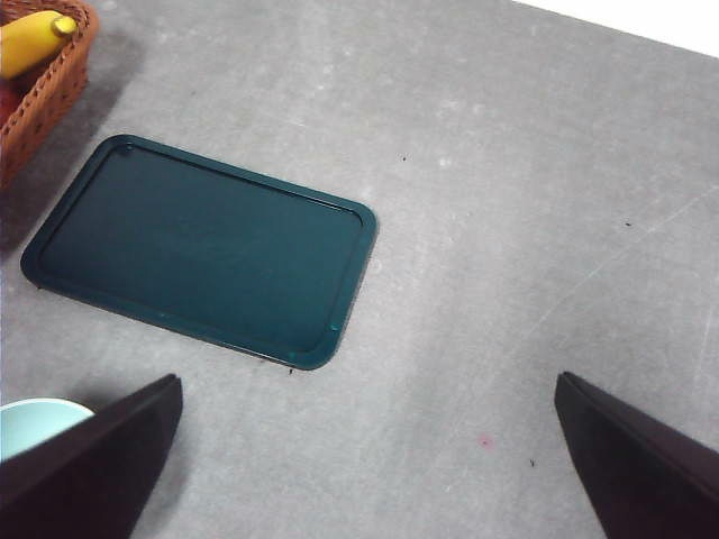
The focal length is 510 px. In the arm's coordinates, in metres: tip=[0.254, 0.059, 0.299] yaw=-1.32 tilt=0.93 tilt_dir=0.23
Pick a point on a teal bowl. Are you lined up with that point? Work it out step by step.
Teal bowl: pixel (30, 421)
Going straight down, the gripper lands at: (353, 516)
Error right in the image ≈ -0.214 m
Error up in the image ≈ 0.048 m
Image right, in the arm's axes = (cos(yaw), sin(yaw)) = (cos(-1.32), sin(-1.32)) = (0.248, -0.969)
Image up, in the arm's axes = (-sin(yaw), cos(yaw)) = (0.969, 0.248)
Move = error right * image right + error up * image up = -0.214 * (0.248, -0.969) + 0.048 * (0.969, 0.248) = (-0.007, 0.219) m
Target = tip + move = (0.254, 0.059) + (-0.007, 0.219) = (0.247, 0.278) m
Length of the move = sqrt((-0.007)^2 + 0.219^2) = 0.219 m
Lined up (within 0.02 m)? 0.219 >= 0.02, so no
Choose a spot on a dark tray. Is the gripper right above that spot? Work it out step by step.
Dark tray: pixel (214, 252)
Going straight down, the gripper lands at: (353, 516)
Error right in the image ≈ -0.125 m
Error up in the image ≈ 0.200 m
Image right, in the arm's axes = (cos(yaw), sin(yaw)) = (cos(-1.32), sin(-1.32)) = (0.248, -0.969)
Image up, in the arm's axes = (-sin(yaw), cos(yaw)) = (0.969, 0.248)
Move = error right * image right + error up * image up = -0.125 * (0.248, -0.969) + 0.200 * (0.969, 0.248) = (0.163, 0.171) m
Target = tip + move = (0.254, 0.059) + (0.163, 0.171) = (0.417, 0.230) m
Length of the move = sqrt(0.163^2 + 0.171^2) = 0.236 m
Lined up (within 0.02 m)? 0.236 >= 0.02, so no
